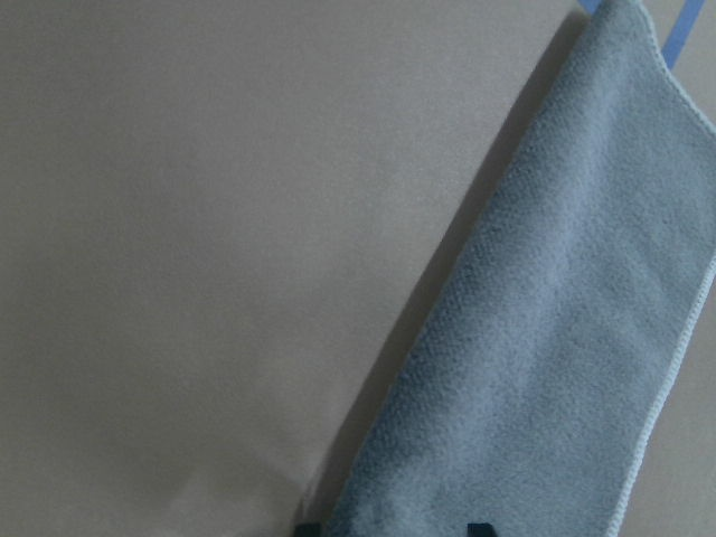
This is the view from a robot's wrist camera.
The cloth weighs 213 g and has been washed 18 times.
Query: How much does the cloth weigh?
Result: 213 g
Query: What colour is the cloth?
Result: The cloth is a greyish blue.
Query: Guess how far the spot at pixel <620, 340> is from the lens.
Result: ~218 millimeters
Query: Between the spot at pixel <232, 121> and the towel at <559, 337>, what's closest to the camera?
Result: the spot at pixel <232, 121>
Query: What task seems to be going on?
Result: Folding or handling a cloth
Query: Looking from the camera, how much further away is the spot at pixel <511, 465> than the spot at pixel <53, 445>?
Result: ~49 millimeters
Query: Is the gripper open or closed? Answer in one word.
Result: Open
